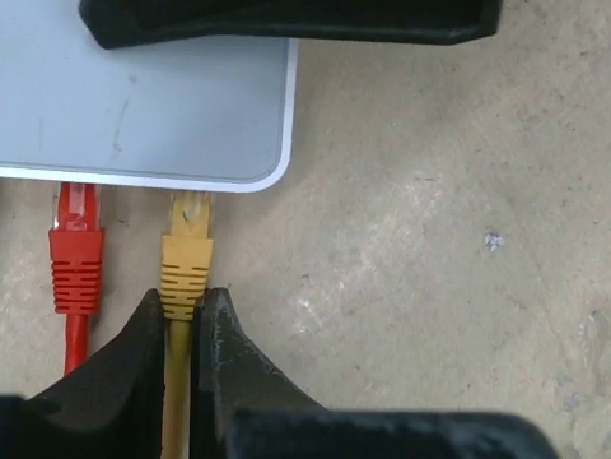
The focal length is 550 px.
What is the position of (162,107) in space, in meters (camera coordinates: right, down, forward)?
(-0.033, -0.028, 0.120)

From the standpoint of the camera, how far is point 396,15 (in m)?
0.100

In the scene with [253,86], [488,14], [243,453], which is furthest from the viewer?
[253,86]

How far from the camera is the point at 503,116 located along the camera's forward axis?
17.6 cm

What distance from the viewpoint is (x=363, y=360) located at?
168 mm

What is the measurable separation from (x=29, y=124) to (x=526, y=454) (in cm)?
11.4

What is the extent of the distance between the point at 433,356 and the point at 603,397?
0.062 meters

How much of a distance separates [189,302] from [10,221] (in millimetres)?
53

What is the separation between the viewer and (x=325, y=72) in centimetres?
15.8

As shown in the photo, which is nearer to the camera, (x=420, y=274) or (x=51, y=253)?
(x=51, y=253)

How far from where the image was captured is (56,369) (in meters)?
0.141

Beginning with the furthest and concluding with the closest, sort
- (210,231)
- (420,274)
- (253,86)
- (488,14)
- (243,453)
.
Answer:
(420,274)
(210,231)
(253,86)
(488,14)
(243,453)

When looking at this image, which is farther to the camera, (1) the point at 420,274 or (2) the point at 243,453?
(1) the point at 420,274

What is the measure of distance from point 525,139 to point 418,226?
44 mm

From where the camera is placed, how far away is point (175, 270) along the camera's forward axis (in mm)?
136

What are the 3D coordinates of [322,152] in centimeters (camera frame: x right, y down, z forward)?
(0.4, -2.2, 15.9)

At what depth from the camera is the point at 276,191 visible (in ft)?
0.513

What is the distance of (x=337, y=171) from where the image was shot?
16.1 cm

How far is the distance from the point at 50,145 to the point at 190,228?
4.0cm

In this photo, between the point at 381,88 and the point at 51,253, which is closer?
the point at 51,253

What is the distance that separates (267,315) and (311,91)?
2.57 inches

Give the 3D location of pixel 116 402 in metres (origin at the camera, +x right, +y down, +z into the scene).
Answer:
(-0.025, 0.023, 0.071)

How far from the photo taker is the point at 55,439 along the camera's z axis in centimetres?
3.9
